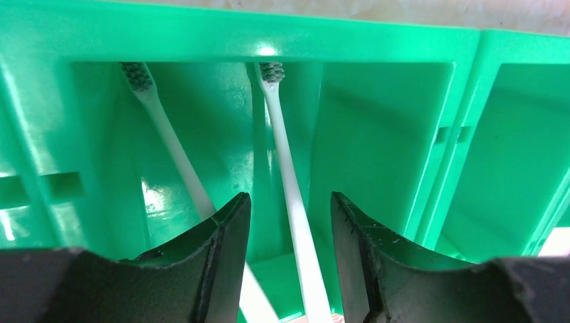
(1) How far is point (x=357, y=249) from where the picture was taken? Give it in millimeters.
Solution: 89 mm.
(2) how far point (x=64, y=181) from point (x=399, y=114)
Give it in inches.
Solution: 4.1 in.
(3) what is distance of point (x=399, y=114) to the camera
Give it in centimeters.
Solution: 11.0 cm.
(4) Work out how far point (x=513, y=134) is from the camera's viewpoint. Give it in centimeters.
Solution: 18.4 cm.
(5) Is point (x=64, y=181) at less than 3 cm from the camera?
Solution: Nope.
